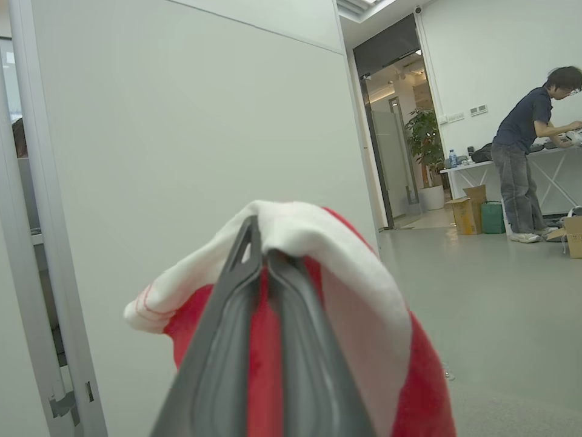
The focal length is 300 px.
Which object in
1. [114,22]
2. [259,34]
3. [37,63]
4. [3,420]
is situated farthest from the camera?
[259,34]

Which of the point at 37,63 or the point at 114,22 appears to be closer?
the point at 37,63

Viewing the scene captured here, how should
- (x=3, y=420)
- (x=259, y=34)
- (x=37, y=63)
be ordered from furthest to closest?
(x=259, y=34) → (x=37, y=63) → (x=3, y=420)

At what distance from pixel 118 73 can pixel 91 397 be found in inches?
23.51

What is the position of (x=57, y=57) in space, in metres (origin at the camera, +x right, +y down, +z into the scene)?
(-0.417, -0.290, 0.461)

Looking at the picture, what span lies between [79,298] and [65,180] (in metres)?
0.206

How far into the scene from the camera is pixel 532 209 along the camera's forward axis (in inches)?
111.74

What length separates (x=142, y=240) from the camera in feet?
1.786

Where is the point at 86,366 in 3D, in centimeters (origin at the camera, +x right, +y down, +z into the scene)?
(-34.5, 25.3, 45.8)

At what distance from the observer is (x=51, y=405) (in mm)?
416

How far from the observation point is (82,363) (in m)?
0.455

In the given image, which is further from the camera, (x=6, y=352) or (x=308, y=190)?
(x=308, y=190)

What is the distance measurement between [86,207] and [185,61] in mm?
390

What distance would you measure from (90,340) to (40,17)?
0.571 meters

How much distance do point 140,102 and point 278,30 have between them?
0.497 m

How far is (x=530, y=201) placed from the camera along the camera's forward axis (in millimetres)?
2834

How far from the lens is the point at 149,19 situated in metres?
0.580

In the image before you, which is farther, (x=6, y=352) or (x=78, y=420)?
(x=78, y=420)

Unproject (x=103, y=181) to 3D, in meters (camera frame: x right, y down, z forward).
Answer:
(-0.347, -0.069, 0.503)

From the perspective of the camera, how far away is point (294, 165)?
0.848 m

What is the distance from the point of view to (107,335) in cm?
48.4

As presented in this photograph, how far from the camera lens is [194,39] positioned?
654 mm

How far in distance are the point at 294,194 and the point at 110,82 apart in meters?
0.520
